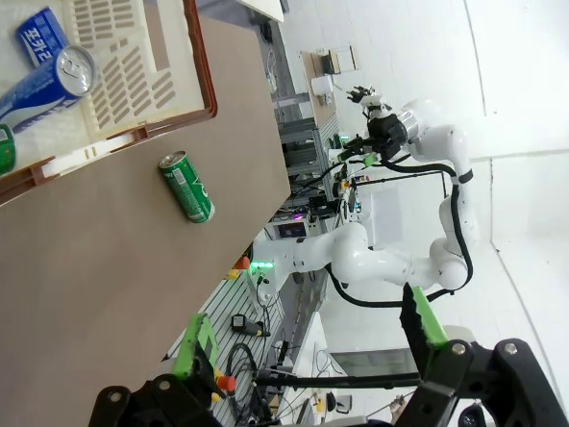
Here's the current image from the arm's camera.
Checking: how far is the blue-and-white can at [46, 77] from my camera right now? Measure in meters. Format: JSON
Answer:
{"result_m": 0.245}
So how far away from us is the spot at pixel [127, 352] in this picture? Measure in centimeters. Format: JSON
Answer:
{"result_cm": 44.6}
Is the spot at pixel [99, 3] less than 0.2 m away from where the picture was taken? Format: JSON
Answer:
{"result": false}
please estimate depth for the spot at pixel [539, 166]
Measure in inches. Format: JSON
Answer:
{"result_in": 153.9}
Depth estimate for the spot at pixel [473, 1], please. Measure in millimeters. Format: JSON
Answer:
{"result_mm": 3271}
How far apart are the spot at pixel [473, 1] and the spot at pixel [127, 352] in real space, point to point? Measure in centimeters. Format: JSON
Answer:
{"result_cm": 473.0}
